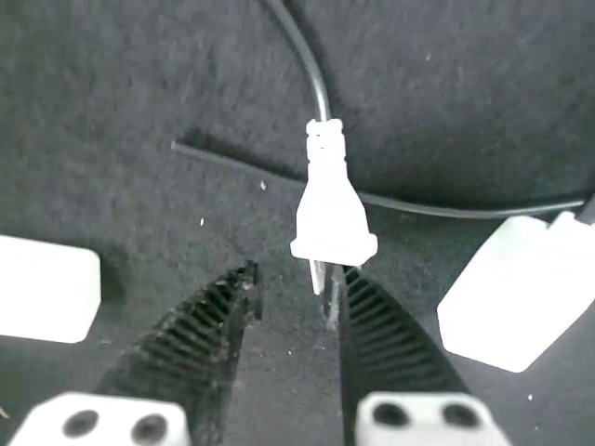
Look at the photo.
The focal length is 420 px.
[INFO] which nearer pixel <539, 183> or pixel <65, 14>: pixel <65, 14>
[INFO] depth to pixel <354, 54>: 106 mm
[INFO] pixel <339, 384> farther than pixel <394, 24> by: 90 mm
